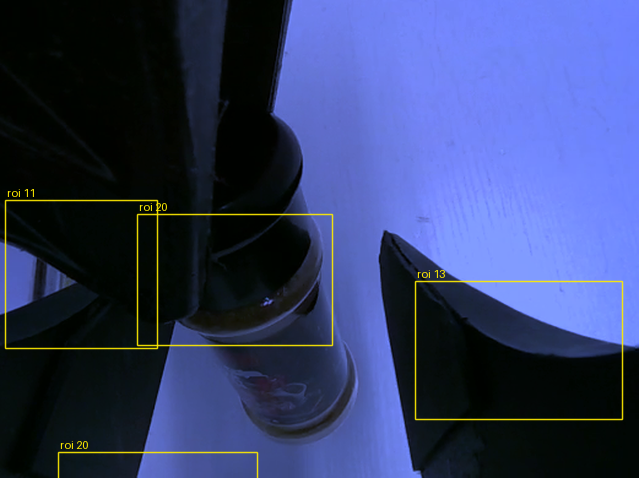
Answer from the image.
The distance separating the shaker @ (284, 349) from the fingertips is 3.9 cm.
